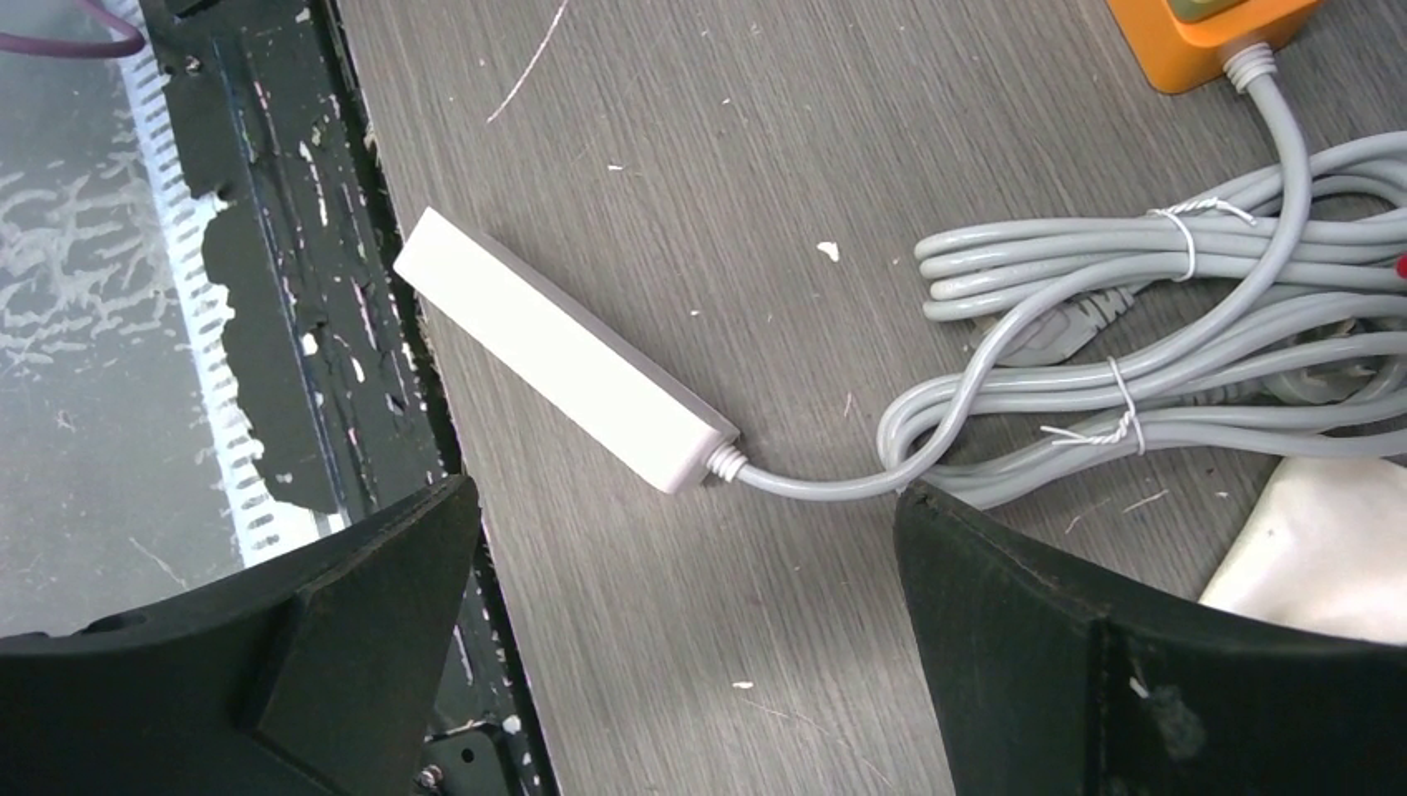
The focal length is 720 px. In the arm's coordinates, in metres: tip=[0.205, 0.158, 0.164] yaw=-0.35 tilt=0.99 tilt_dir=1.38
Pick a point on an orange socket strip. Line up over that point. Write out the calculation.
Orange socket strip: at (1180, 48)
Where the gripper would land: (761, 486)
Gap right in the image ~ 0.147 m
Gap up in the image ~ 0.151 m
Image right, in the arm's axes = (cos(yaw), sin(yaw)) = (cos(-0.35), sin(-0.35)) = (0.939, -0.343)
Image up, in the arm's axes = (-sin(yaw), cos(yaw)) = (0.343, 0.939)
Move = gap right * image right + gap up * image up = 0.147 * (0.939, -0.343) + 0.151 * (0.343, 0.939) = (0.190, 0.091) m
Target = tip + move = (0.205, 0.158) + (0.190, 0.091) = (0.395, 0.249) m
Distance to move = sqrt(0.190**2 + 0.091**2) = 0.211 m
Lined up to begin with (within 0.02 m)? 0.211 >= 0.02, so no
